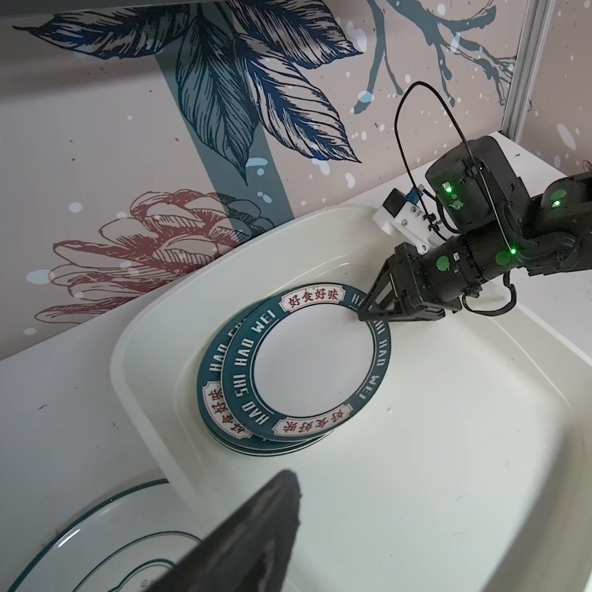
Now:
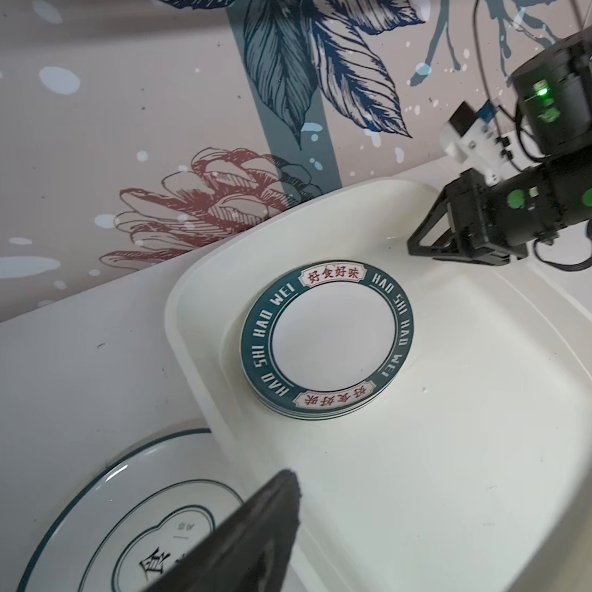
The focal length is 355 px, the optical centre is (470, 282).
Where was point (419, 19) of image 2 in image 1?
[357, 50]
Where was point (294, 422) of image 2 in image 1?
[260, 459]
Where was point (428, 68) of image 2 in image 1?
[370, 95]
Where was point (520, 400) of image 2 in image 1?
[483, 408]
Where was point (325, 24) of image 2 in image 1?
[261, 62]
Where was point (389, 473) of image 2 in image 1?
[358, 497]
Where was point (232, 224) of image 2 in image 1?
[180, 265]
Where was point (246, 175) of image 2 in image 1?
[190, 215]
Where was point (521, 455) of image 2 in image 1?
[487, 461]
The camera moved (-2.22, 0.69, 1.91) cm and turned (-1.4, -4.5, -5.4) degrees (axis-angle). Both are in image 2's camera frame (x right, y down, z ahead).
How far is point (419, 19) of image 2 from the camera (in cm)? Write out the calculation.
Same point in image 1: (357, 50)
Lens distortion: small, but non-square pixels can throw off triangulation
Estimated depth ≈ 50.5 cm
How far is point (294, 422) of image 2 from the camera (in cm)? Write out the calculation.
Same point in image 1: (260, 459)
Lens distortion: small, but non-square pixels can throw off triangulation
Estimated depth ≈ 36.9 cm
